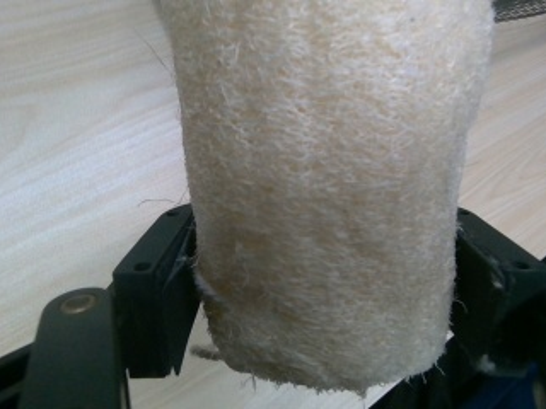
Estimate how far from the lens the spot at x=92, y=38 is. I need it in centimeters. Looks like 20.7 cm.
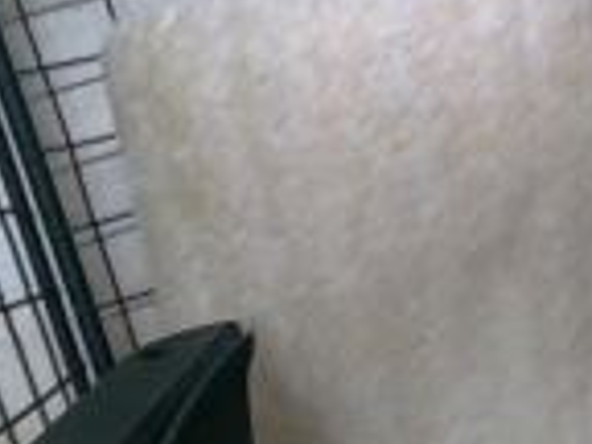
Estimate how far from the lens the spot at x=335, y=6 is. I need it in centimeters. Looks like 9.7 cm.
